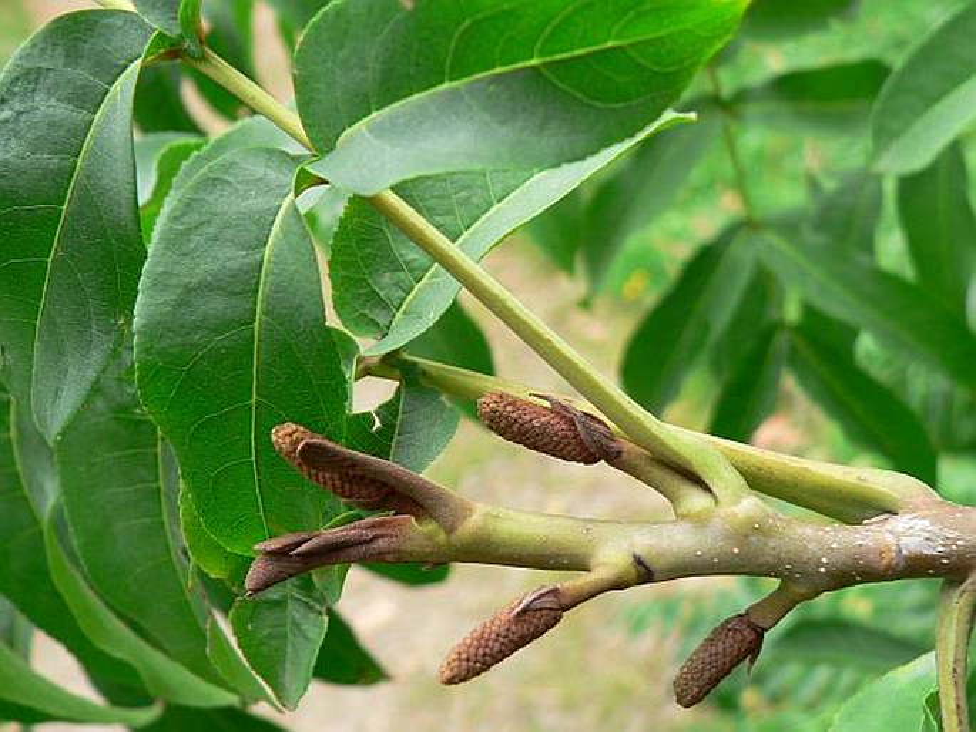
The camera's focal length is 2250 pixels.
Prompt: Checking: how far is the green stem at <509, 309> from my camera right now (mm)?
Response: Approx. 316 millimetres.

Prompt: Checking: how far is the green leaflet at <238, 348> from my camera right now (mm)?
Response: Approx. 325 millimetres.

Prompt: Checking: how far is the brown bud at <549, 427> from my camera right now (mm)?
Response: Approx. 319 millimetres.

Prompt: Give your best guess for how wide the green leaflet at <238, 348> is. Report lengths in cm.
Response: Approx. 2.9 centimetres.

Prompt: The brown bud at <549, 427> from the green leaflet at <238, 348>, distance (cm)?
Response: Approx. 4.7 centimetres.

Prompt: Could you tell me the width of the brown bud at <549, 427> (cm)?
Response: Approx. 0.8 centimetres.

